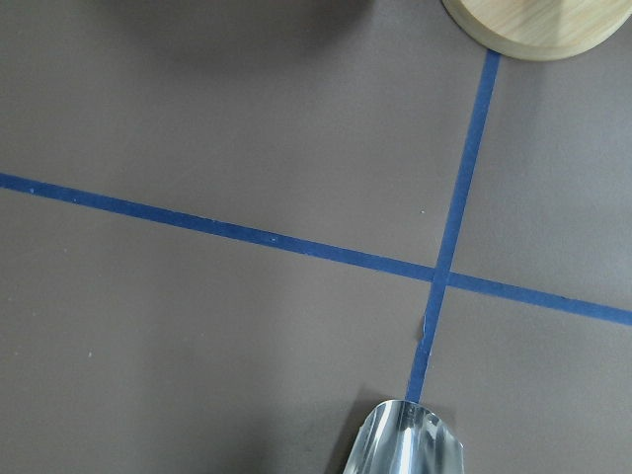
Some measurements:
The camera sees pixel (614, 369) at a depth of 321 mm.
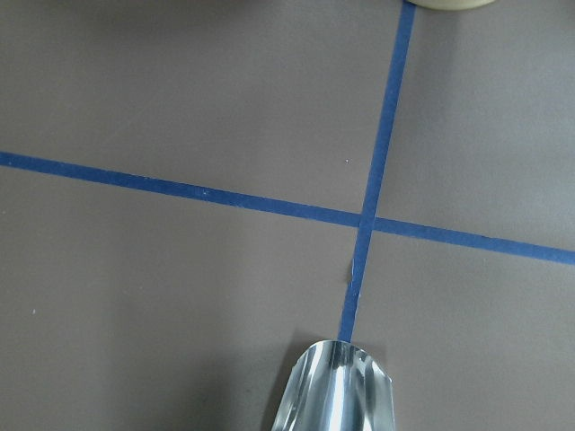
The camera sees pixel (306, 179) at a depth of 301 mm.
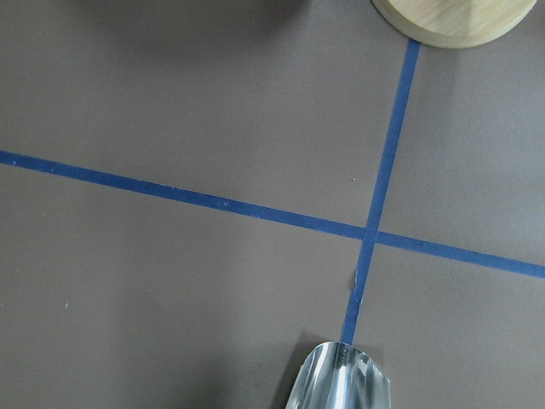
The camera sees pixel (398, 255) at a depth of 320 mm.
